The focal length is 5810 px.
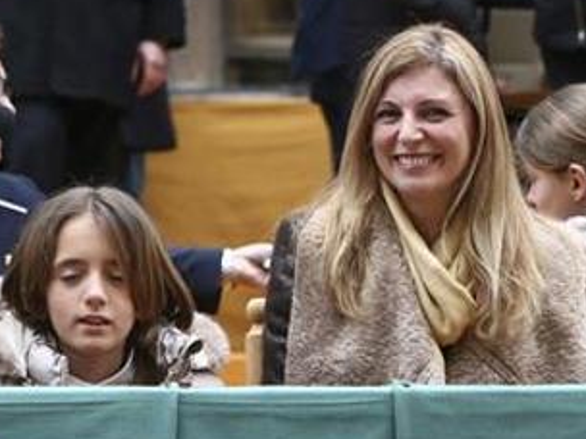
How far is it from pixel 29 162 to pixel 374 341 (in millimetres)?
6932

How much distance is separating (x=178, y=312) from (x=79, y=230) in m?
0.28

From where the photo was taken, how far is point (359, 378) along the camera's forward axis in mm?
10863

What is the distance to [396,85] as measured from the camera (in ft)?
37.3

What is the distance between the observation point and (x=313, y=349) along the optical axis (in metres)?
11.0

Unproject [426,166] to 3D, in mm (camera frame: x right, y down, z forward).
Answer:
(258, -102, 11200)

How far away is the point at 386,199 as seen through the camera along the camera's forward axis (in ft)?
36.9

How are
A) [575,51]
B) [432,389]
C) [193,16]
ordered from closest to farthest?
1. [432,389]
2. [575,51]
3. [193,16]

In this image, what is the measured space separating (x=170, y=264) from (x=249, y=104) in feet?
27.4

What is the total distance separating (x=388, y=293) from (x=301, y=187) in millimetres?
8878

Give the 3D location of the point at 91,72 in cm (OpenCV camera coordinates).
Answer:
(-63, -46, 1818)

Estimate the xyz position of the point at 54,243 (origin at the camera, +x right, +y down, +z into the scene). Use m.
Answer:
(-0.47, 0.05, 11.49)

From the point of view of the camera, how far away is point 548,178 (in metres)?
12.1

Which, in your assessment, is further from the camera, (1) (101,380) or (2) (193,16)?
(2) (193,16)

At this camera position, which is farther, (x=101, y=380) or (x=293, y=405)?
(x=101, y=380)

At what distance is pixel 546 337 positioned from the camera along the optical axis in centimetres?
1096

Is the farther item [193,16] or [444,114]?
[193,16]

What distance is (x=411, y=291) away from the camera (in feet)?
35.8

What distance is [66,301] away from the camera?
1140cm

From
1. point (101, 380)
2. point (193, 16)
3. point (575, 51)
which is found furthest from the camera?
point (193, 16)

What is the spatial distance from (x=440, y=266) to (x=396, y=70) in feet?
1.92

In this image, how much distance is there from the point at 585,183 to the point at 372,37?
582cm

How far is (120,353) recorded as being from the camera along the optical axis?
1149cm
